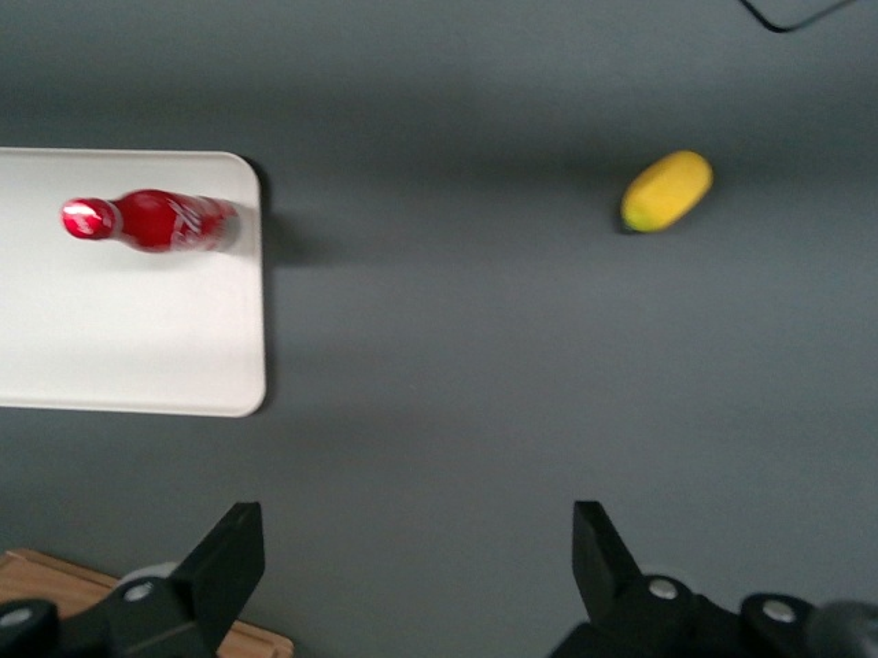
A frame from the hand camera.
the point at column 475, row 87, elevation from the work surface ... 0.0 centimetres
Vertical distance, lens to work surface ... 52.8 centimetres
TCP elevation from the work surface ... 38.4 centimetres
